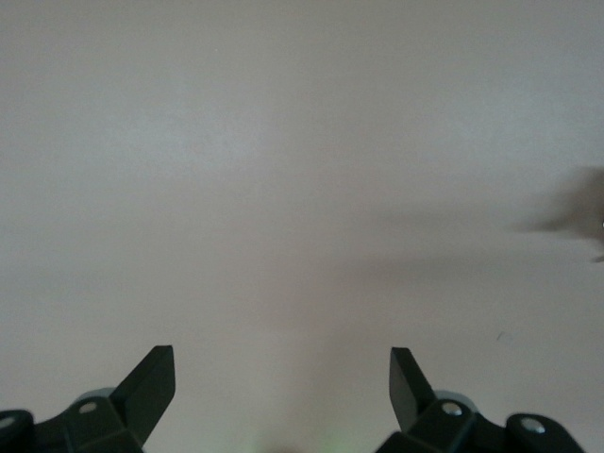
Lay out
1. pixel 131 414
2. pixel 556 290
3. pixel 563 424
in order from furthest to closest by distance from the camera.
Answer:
pixel 563 424
pixel 556 290
pixel 131 414

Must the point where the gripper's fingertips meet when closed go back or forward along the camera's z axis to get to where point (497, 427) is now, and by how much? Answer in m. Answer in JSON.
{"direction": "back", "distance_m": 0.060}

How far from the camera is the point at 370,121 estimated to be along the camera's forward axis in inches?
22.92

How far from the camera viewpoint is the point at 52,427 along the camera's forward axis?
10.5 cm

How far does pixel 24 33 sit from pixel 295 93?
0.434m

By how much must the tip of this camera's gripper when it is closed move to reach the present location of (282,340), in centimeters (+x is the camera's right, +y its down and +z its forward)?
(-2.9, 13.2, 48.2)

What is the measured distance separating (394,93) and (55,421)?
582 millimetres

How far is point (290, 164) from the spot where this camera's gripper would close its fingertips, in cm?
46.4

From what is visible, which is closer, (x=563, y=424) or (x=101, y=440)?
(x=101, y=440)

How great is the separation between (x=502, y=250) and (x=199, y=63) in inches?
22.89

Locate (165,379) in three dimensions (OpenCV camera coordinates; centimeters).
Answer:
(-5.6, 6.0, 14.6)

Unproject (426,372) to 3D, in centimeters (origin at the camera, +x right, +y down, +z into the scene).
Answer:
(21.7, 25.4, 65.1)

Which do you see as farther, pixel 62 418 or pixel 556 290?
pixel 556 290

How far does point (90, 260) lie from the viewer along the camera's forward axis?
0.628m

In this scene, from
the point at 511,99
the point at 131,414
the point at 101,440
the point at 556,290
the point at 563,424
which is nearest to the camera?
the point at 101,440

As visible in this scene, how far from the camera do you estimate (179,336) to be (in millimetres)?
649

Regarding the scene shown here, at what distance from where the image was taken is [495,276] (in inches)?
24.41

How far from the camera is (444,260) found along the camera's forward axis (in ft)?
2.026

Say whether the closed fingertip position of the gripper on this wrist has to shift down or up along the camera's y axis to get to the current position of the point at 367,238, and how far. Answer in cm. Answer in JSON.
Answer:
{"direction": "up", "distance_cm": 4.9}

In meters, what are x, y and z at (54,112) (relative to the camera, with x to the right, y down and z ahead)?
(-0.406, -0.191, 0.587)

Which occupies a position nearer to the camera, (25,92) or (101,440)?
(101,440)

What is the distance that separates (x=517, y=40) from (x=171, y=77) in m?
0.542

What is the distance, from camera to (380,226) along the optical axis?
24.02 inches

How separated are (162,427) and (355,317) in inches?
16.49

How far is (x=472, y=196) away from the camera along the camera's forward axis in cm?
59.9

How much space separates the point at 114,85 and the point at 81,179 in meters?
0.164

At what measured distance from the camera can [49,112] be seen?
587 millimetres
